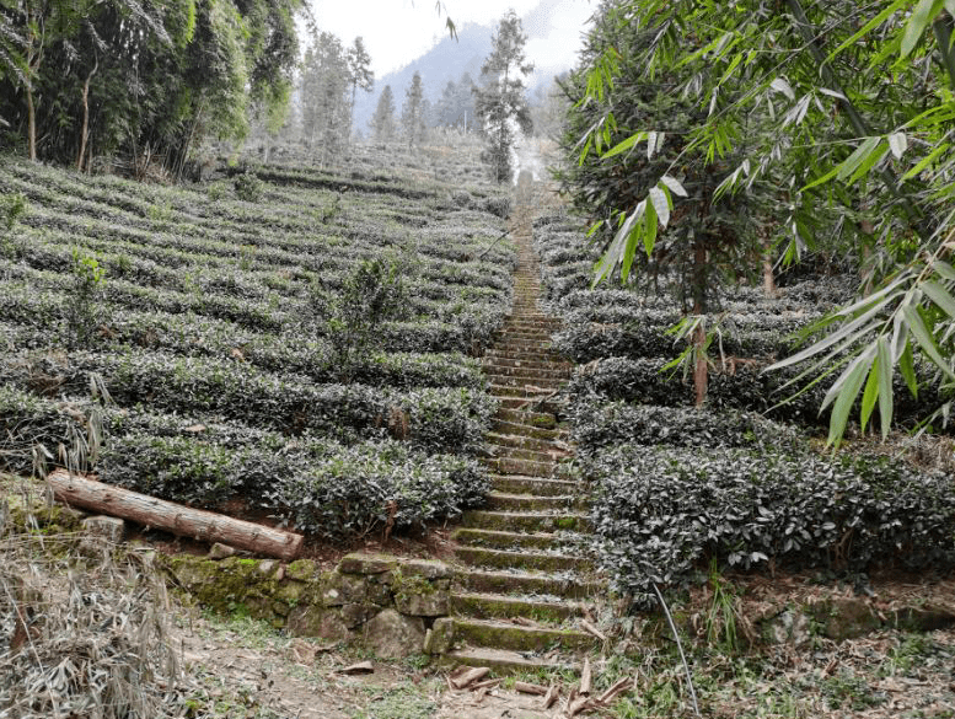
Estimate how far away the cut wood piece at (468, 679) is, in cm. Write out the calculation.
Endpoints: (451, 685), (490, 669)
Actual size: about 31.0 cm
Size in pixels = sqrt((490 - 451)^2 + (685 - 669)^2) = 42 px
Focal length: about 540 px
Depth = focal length * actual size / size in pixels = 540 * 31.0 / 42 = 398.6 cm
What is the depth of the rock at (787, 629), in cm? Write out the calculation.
Endpoints: (764, 630), (810, 630)
Actual size: about 33.4 cm
Size in pixels = 810 - 764 = 46 px
Depth = focal length * actual size / size in pixels = 540 * 33.4 / 46 = 392.1 cm
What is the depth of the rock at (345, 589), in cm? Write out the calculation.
Endpoints: (320, 589), (367, 589)
Actual size: about 37.6 cm
Size in pixels = 367 - 320 = 47 px
Depth = focal length * actual size / size in pixels = 540 * 37.6 / 47 = 432.0 cm
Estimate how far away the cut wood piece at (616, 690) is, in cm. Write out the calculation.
Endpoints: (599, 702), (630, 678)
Actual size: about 27.8 cm
Size in pixels = sqrt((630 - 599)^2 + (702 - 678)^2) = 39 px
Depth = focal length * actual size / size in pixels = 540 * 27.8 / 39 = 384.9 cm
